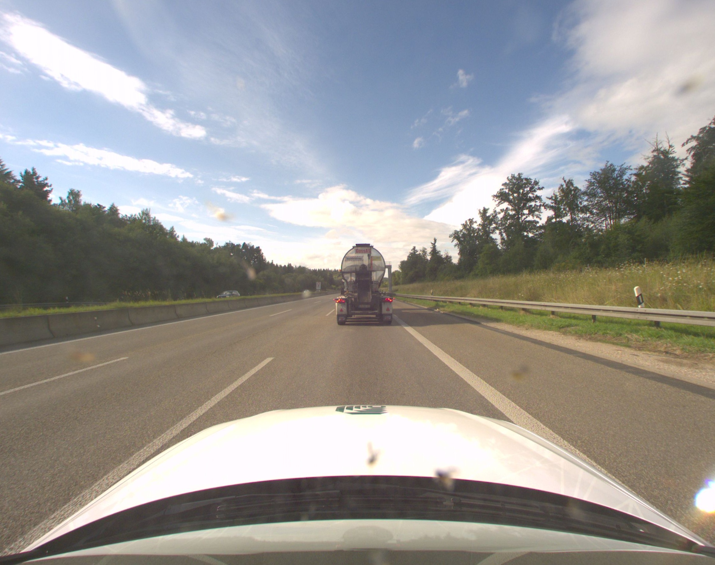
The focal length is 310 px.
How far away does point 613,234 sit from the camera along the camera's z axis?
43.6m

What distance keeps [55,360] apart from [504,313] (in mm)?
15874

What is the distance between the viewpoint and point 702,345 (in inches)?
255

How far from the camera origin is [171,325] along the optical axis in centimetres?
1401

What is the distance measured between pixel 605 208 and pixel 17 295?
98979mm

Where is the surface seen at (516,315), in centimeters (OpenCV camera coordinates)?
(714, 147, 1375)

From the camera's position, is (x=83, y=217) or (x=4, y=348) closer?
(x=4, y=348)

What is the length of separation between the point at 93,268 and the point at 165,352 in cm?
3978

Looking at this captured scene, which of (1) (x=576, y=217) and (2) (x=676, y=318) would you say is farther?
(1) (x=576, y=217)

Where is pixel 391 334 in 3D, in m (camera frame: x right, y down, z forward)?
(1.14, 1.74, 10.41)

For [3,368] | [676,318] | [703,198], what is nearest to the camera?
[3,368]

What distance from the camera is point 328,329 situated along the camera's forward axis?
11.8 metres

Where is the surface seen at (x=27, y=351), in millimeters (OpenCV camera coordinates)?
(-8802, 1809, 8143)

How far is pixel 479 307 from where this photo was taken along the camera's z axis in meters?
18.8

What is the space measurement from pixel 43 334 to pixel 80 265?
110 ft

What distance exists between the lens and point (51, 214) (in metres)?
32.9

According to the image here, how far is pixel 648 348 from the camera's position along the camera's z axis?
7.09 m

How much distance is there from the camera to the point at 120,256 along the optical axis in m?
42.7

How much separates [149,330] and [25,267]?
27.2m

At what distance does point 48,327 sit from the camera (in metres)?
10.3

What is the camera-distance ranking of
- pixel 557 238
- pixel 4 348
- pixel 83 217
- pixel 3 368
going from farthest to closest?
pixel 557 238
pixel 83 217
pixel 4 348
pixel 3 368

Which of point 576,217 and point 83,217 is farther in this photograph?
point 576,217

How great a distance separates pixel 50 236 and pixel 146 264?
45.8 feet
